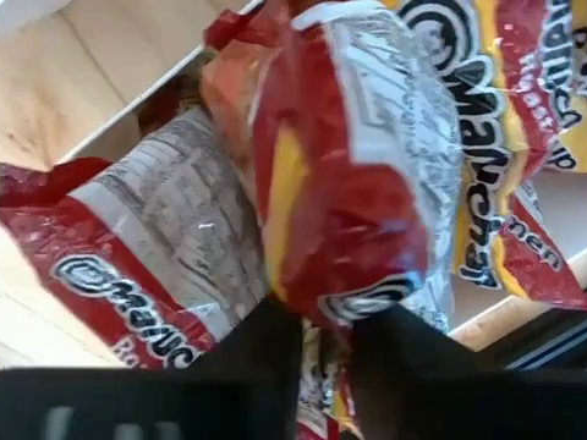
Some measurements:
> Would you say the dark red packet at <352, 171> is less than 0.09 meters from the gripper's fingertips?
Yes.
